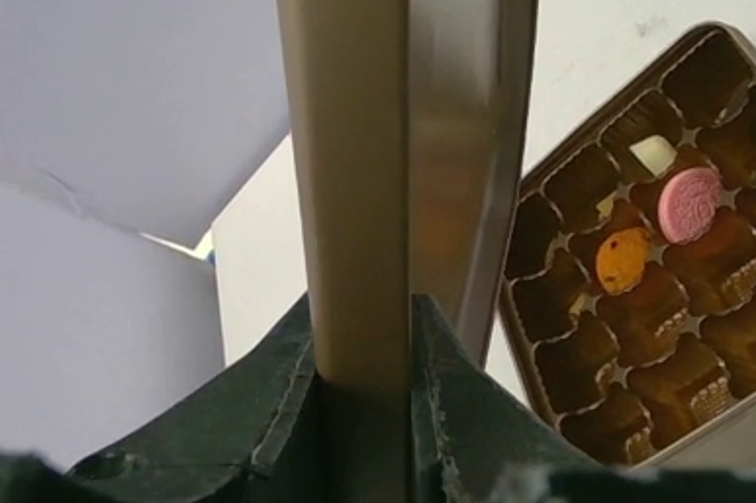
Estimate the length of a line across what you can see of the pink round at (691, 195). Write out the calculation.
Actual span ≈ 3.9 cm
Edge pixels: (671, 241), (704, 167)
Span in the image = √((704 - 671)² + (241 - 167)²) = 81 px
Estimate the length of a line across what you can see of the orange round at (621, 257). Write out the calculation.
Actual span ≈ 3.4 cm
Edge pixels: (621, 229), (621, 292)
Span in the image = 292 - 229 = 63 px
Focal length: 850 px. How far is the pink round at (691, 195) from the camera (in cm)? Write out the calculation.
Distance from the camera = focal length · actual span / span in the image = 850 · 3.9 / 81 = 40.9 cm
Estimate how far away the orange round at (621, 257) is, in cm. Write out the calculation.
Distance from the camera = focal length · actual span / span in the image = 850 · 3.4 / 63 = 45.9 cm
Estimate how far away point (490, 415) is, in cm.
8.7
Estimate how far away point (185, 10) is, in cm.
74.9
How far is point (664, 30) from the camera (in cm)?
51.9
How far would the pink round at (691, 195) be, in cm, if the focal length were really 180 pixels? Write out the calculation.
Distance from the camera = focal length · actual span / span in the image = 180 · 3.9 / 81 = 8.7 cm
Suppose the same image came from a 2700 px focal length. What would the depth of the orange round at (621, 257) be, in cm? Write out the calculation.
Distance from the camera = focal length · actual span / span in the image = 2700 · 3.4 / 63 = 145.7 cm
